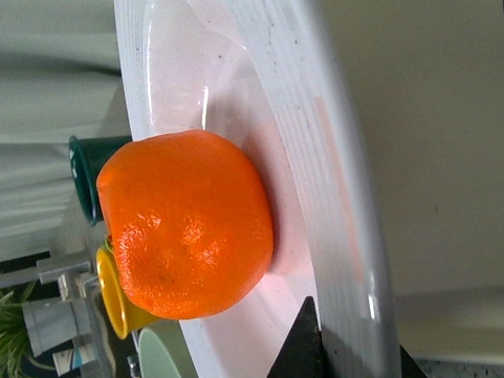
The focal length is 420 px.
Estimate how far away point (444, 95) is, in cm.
12.2
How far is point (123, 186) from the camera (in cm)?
13.6
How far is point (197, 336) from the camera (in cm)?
20.4
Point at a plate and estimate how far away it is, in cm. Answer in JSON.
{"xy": [228, 54], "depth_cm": 15.8}
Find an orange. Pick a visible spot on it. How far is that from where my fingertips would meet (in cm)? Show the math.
Where the fingertips would meet: at (321, 308), depth ≈ 10.0 cm
Orange: at (184, 199), depth ≈ 13.4 cm
Forward = object depth − fingertip depth = 13.4 − 10.0 = 3.4 cm
Right of the fingertips ≈ -4.1 cm
Down from the fingertips ≈ -2.7 cm
Distance = √(forward² + right² + down²) = √(3.4² + (-4.1)² + (-2.7)²) = 6.0 cm
